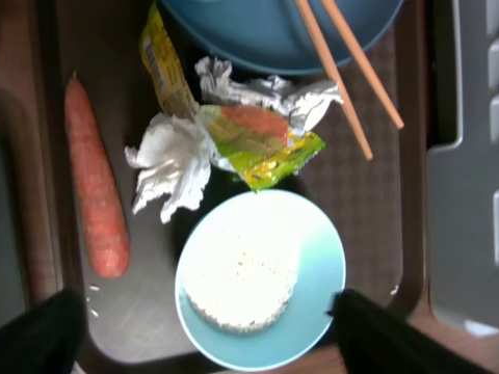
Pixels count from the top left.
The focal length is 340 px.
[INFO] longest side of the carrot at pixel (x=102, y=214): 13 cm
[INFO] spatial distance the carrot at pixel (x=102, y=214) to the blue plate at pixel (x=250, y=31): 17 cm
[INFO] the carrot at pixel (x=102, y=214) - width: 2 cm
[INFO] the carrot at pixel (x=102, y=214) depth from viewpoint: 21 cm
